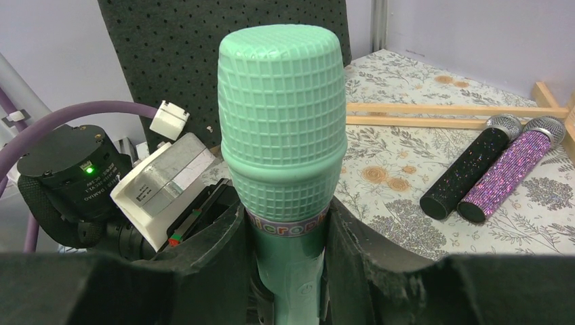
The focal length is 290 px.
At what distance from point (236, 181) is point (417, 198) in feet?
1.235

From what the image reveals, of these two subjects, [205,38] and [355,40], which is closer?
[205,38]

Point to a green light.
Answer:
(89, 170)

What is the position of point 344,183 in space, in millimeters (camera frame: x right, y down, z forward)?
(86, 28, 463)

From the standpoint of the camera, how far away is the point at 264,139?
0.300 feet

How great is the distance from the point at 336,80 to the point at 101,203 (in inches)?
7.81

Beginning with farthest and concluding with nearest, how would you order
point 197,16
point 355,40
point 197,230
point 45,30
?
point 355,40, point 45,30, point 197,16, point 197,230

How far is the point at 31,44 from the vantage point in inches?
19.73

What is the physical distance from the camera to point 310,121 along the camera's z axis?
0.090 meters

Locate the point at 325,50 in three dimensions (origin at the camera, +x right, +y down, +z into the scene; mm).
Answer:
(10, -33, 84)

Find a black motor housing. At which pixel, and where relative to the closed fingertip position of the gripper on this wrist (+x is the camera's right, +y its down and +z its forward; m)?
(68, 176), offset (-0.144, -0.011, 0.040)

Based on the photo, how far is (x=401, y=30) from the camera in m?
0.786

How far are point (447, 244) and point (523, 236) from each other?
0.302ft

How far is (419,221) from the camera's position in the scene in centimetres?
39.2

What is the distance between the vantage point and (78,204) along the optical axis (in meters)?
0.201

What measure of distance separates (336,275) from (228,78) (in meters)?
0.070

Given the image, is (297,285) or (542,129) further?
(542,129)

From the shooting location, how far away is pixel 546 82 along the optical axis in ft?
1.803

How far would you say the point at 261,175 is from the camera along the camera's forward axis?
97 mm
